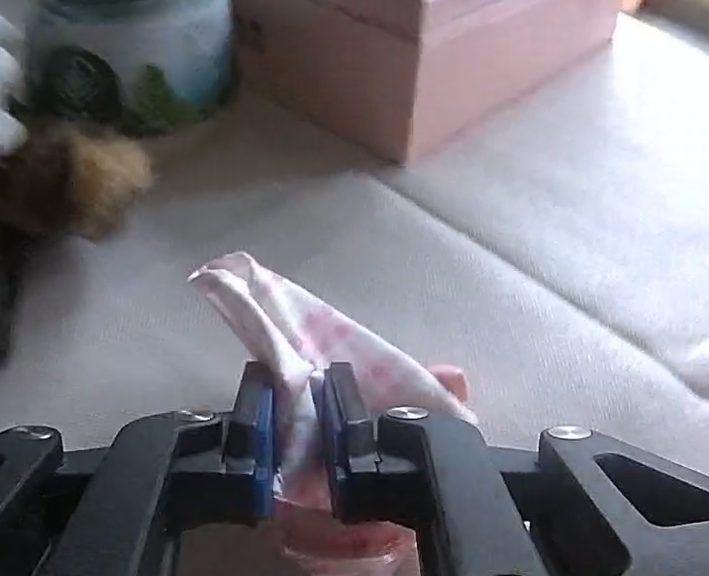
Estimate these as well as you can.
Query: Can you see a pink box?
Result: yep
